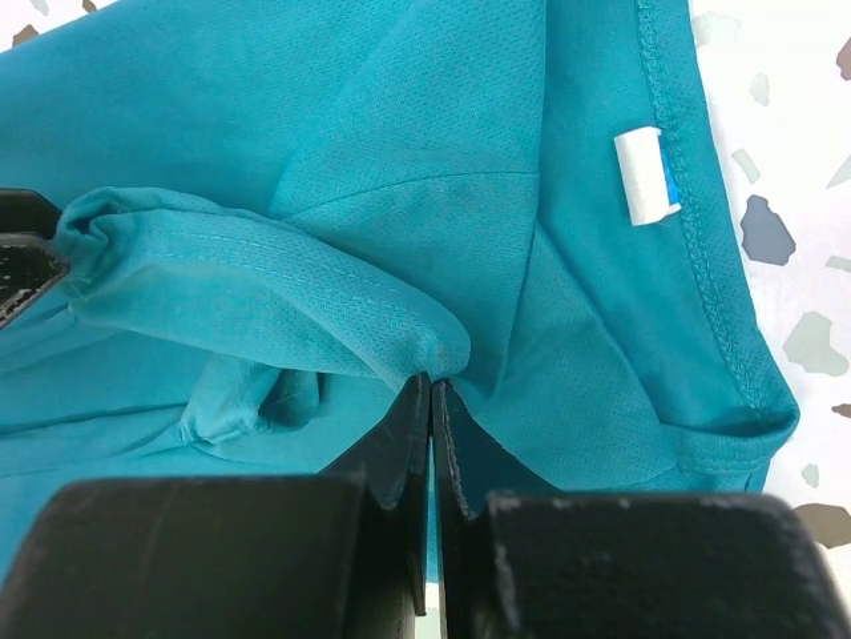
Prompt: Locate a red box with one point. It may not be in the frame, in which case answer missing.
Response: missing

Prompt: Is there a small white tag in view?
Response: yes

